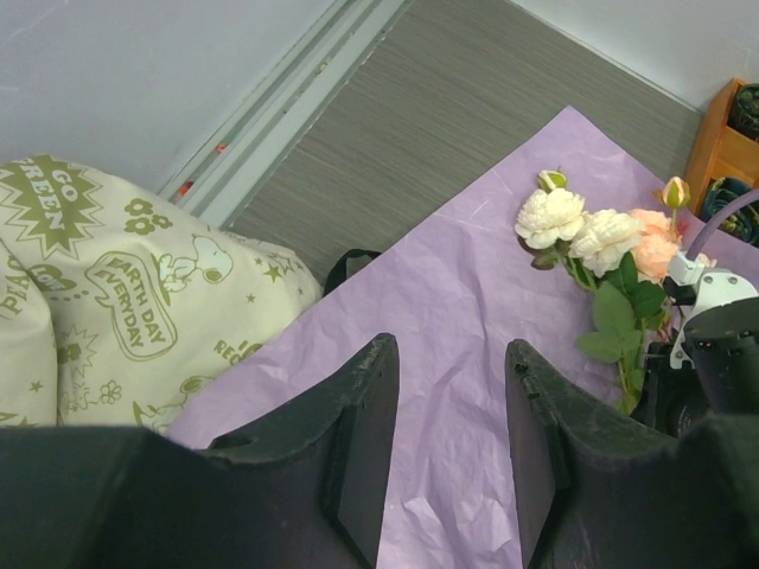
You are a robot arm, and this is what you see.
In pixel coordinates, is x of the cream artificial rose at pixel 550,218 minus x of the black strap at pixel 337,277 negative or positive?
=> positive
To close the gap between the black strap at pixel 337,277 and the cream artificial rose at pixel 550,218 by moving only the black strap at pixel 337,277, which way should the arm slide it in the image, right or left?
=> right
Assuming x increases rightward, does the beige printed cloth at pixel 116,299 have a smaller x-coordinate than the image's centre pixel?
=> yes
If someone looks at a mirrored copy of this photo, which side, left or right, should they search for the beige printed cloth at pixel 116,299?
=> right
